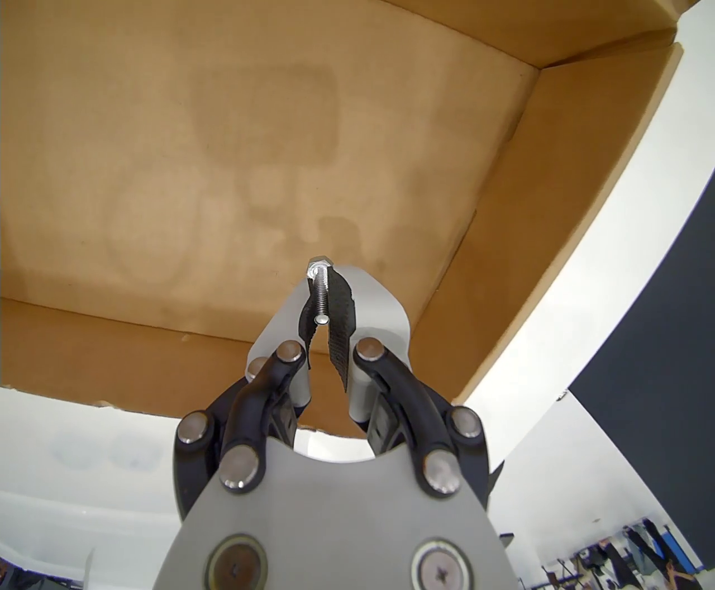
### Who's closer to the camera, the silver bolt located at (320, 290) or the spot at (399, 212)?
the silver bolt located at (320, 290)

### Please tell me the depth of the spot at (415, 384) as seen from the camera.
7.6 centimetres

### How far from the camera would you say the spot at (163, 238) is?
15.3 centimetres

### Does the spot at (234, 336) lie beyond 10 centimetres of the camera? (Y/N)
Y

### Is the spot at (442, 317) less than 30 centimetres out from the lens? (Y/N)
Y

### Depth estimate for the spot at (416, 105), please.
12.4 centimetres

